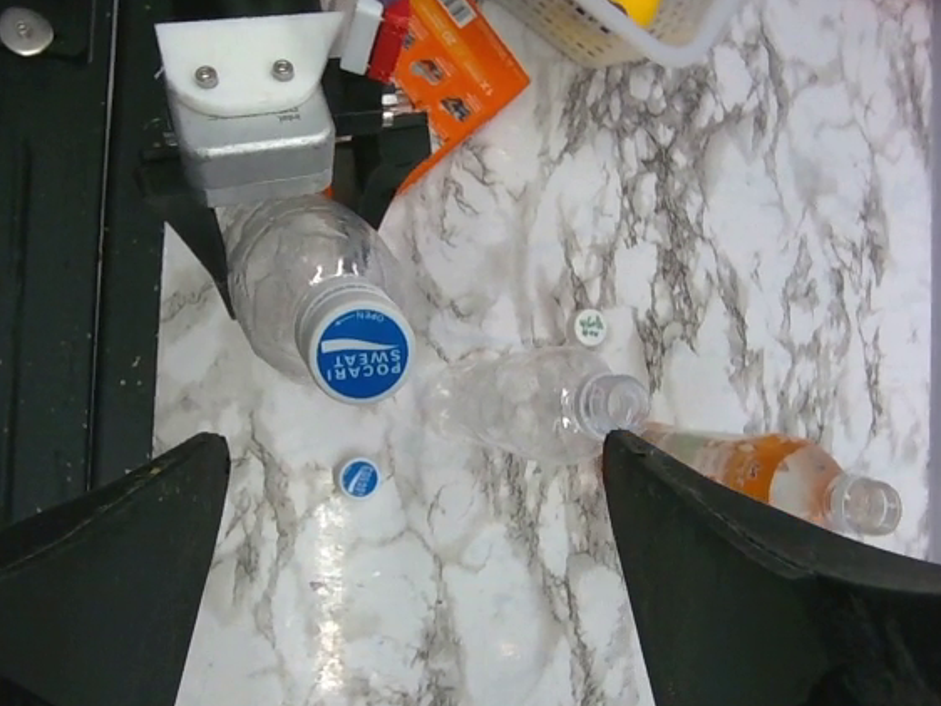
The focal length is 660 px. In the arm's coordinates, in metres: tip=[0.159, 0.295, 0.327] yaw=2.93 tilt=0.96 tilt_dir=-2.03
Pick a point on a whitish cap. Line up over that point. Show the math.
Whitish cap: pixel (588, 327)
Going straight down, the gripper lands at: (277, 411)
Error right in the picture ≈ 0.234 m
Error up in the picture ≈ 0.060 m
Picture right, in the arm's axes = (cos(yaw), sin(yaw)) = (cos(2.93), sin(2.93)) = (-0.978, 0.210)
Picture up, in the arm's axes = (-sin(yaw), cos(yaw)) = (-0.210, -0.978)
Move = error right · picture right + error up · picture up = 0.234 · (-0.978, 0.210) + 0.060 · (-0.210, -0.978) = (-0.241, -0.010) m
New position = tip + move = (0.159, 0.295) + (-0.241, -0.010) = (-0.082, 0.285) m
Length of the move = √((-0.241)² + (-0.010)²) = 0.241 m
Lined up already (within 0.02 m)? 0.241 ≥ 0.02, so no
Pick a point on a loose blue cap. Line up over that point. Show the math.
Loose blue cap: pixel (359, 479)
Going straight down, the gripper lands at: (277, 411)
Error right in the picture ≈ 0.052 m
Error up in the picture ≈ -0.047 m
Picture right, in the arm's axes = (cos(yaw), sin(yaw)) = (cos(2.93), sin(2.93)) = (-0.978, 0.210)
Picture up, in the arm's axes = (-sin(yaw), cos(yaw)) = (-0.210, -0.978)
Move = error right · picture right + error up · picture up = 0.052 · (-0.978, 0.210) + (-0.047) · (-0.210, -0.978) = (-0.041, 0.057) m
New position = tip + move = (0.159, 0.295) + (-0.041, 0.057) = (0.118, 0.352) m
Length of the move = √((-0.041)² + 0.057²) = 0.070 m
Lined up already (within 0.02 m)? 0.070 ≥ 0.02, so no
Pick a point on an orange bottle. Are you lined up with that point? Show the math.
Orange bottle: pixel (771, 470)
Going straight down, the gripper lands at: (277, 411)
Error right in the picture ≈ 0.247 m
Error up in the picture ≈ -0.034 m
Picture right, in the arm's axes = (cos(yaw), sin(yaw)) = (cos(2.93), sin(2.93)) = (-0.978, 0.210)
Picture up, in the arm's axes = (-sin(yaw), cos(yaw)) = (-0.210, -0.978)
Move = error right · picture right + error up · picture up = 0.247 · (-0.978, 0.210) + (-0.034) · (-0.210, -0.978) = (-0.234, 0.085) m
New position = tip + move = (0.159, 0.295) + (-0.234, 0.085) = (-0.075, 0.380) m
Length of the move = √((-0.234)² + 0.085²) = 0.249 m
Lined up (within 0.02 m)? 0.249 ≥ 0.02, so no
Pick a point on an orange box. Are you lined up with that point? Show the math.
Orange box: pixel (452, 64)
Going straight down, the gripper lands at: (277, 411)
Error right in the picture ≈ 0.118 m
Error up in the picture ≈ 0.245 m
Picture right, in the arm's axes = (cos(yaw), sin(yaw)) = (cos(2.93), sin(2.93)) = (-0.978, 0.210)
Picture up, in the arm's axes = (-sin(yaw), cos(yaw)) = (-0.210, -0.978)
Move = error right · picture right + error up · picture up = 0.118 · (-0.978, 0.210) + 0.245 · (-0.210, -0.978) = (-0.167, -0.215) m
New position = tip + move = (0.159, 0.295) + (-0.167, -0.215) = (-0.008, 0.080) m
Length of the move = √((-0.167)² + (-0.215)²) = 0.272 m
Lined up (within 0.02 m)? 0.272 ≥ 0.02, so no
